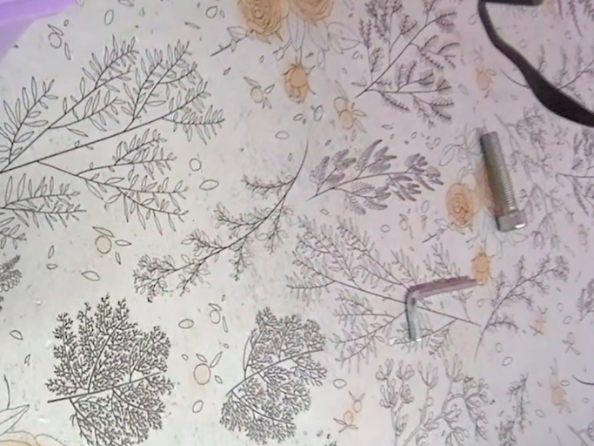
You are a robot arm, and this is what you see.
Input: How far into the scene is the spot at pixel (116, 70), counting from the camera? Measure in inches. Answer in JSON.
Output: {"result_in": 10.1}
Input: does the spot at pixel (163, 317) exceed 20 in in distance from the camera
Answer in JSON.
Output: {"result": false}
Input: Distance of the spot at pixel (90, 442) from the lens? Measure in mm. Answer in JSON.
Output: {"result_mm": 219}
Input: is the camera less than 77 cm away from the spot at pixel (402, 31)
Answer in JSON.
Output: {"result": true}
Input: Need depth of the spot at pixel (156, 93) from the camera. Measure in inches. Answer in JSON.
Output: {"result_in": 10.6}
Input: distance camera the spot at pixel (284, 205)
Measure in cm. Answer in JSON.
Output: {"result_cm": 31.7}
